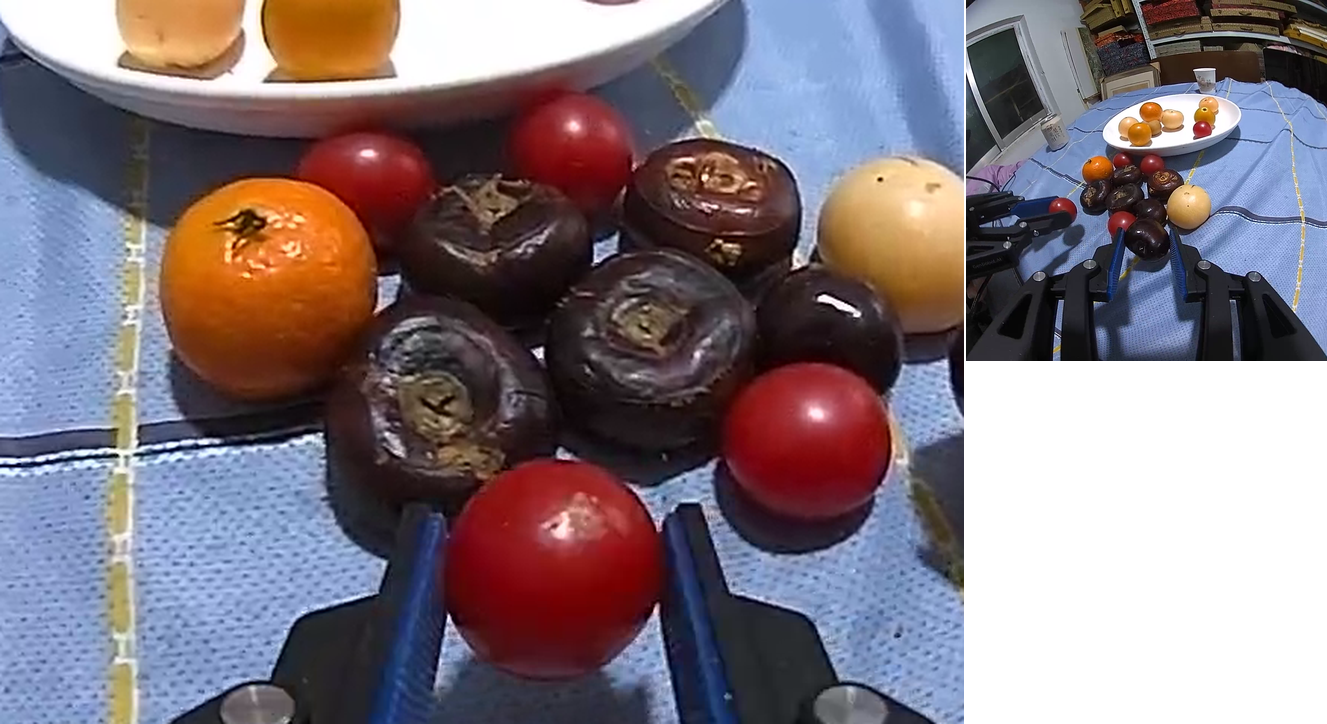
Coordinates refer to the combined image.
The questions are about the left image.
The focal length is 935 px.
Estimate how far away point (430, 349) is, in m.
0.17
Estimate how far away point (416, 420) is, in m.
0.16
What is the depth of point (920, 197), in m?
0.19
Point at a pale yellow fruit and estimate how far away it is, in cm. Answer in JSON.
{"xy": [907, 244], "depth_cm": 18.8}
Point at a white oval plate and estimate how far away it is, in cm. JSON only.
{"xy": [686, 16], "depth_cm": 22.7}
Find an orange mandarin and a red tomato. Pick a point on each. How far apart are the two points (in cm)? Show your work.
Orange mandarin: at (267, 289), depth ~ 16.6 cm
Red tomato: at (553, 590), depth ~ 10.9 cm
Offset in the image plane ~ 6.4 cm
Depth offset = 16.6 - 10.9 = 5.7 cm
Straight-line distance = sqrt(offset in the image plane**2 + depth offset**2) = sqrt(6.4**2 + 5.7**2) = 8.6 cm
